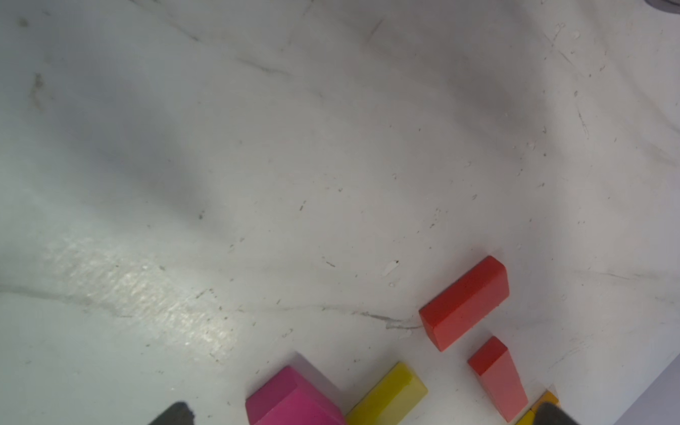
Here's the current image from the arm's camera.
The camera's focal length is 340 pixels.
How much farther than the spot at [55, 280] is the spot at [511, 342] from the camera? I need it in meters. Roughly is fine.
0.16 m.
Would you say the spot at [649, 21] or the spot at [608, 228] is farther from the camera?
The spot at [608, 228].
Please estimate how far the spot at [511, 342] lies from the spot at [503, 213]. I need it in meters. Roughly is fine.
0.14 m.
